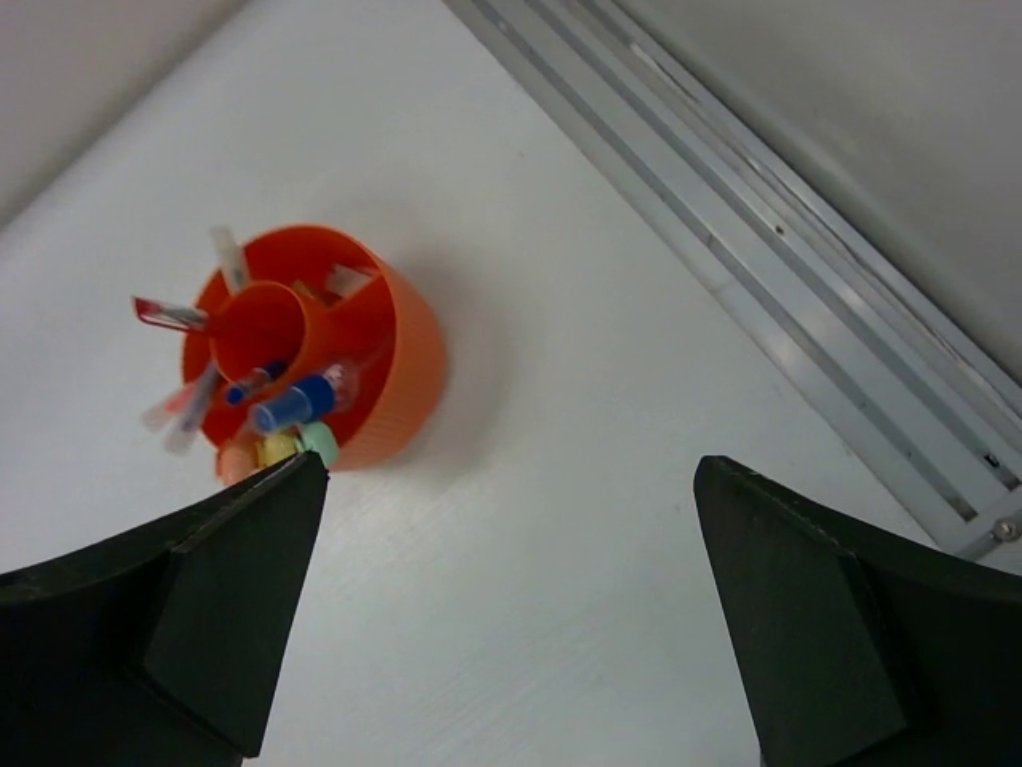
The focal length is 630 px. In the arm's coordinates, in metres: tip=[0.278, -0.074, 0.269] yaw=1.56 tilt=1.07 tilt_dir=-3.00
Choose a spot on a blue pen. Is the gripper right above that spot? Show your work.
Blue pen: pixel (261, 376)
Going straight down, the gripper lands at: (619, 494)
Error right in the picture ≈ -0.209 m
Error up in the picture ≈ 0.071 m
Picture right, in the arm's axes = (cos(yaw), sin(yaw)) = (cos(1.56), sin(1.56)) = (0.011, 1.000)
Picture up, in the arm's axes = (-sin(yaw), cos(yaw)) = (-1.000, 0.011)
Move = error right * picture right + error up * picture up = -0.209 * (0.011, 1.000) + 0.071 * (-1.000, 0.011) = (-0.073, -0.208) m
New position = tip + move = (0.278, -0.074) + (-0.073, -0.208) = (0.205, -0.282) m
Distance to move = sqrt((-0.073)^2 + (-0.208)^2) = 0.220 m
Lined up (within 0.02 m)? 0.220 >= 0.02, so no
